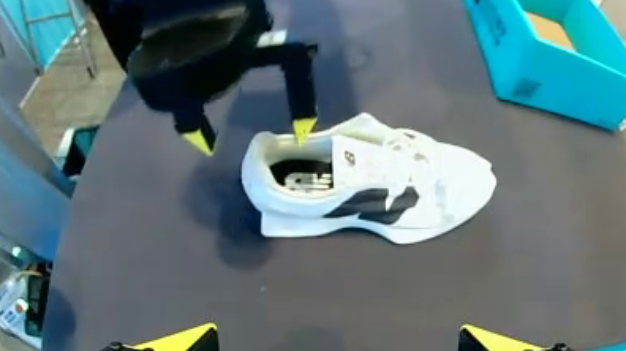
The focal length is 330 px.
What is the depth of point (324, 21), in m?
0.54
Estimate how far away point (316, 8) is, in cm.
55.8
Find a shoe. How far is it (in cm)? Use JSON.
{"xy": [381, 182], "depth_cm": 31.9}
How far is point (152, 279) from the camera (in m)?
0.34
